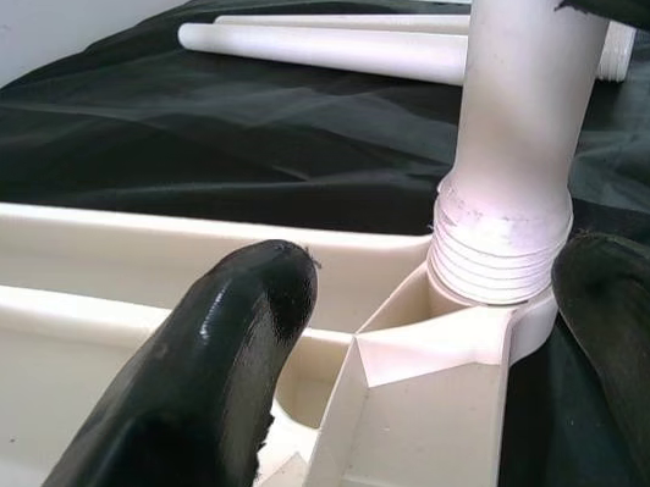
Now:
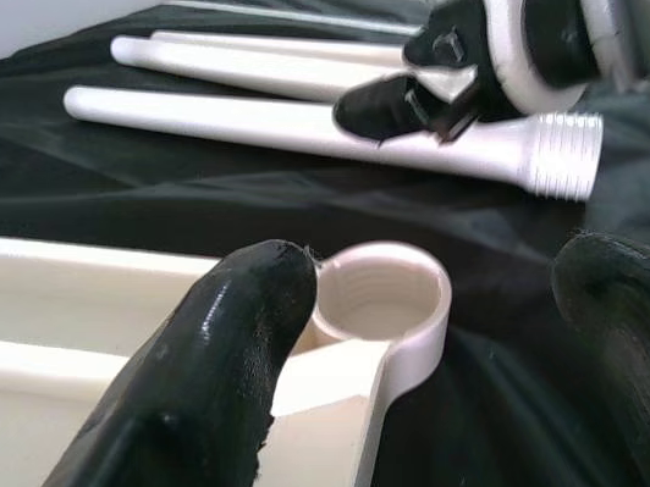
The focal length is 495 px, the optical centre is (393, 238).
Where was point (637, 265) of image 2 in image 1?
on the gripper
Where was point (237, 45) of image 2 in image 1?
[300, 24]
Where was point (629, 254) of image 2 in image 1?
on the gripper
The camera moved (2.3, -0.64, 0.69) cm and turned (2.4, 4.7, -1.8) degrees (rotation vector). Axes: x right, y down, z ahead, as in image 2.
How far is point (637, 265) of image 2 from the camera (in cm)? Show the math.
Match in image 1: it moves with the camera, so can't triangulate
Depth by eye ≈ 7.5 cm
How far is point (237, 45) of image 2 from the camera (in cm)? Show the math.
Match in image 1: (300, 24)
Lens distortion: small
With the camera's turn undone = (300, 24) rotated by (-2.4, -4.7, 1.8) degrees = (266, 41)
Parallax in x = 266 − 237 = 29 px
Pixels from centre = 266 − 393 = -127 px
Depth = (focal length × move right − pixels from centre × move ahead) ÷ parallax = (495 × 2.3 − (-127) × 0.69) ÷ 29 = (1138.5 − (-87.63)) ÷ 29 = 1226.13 ÷ 29 = 42.3 cm
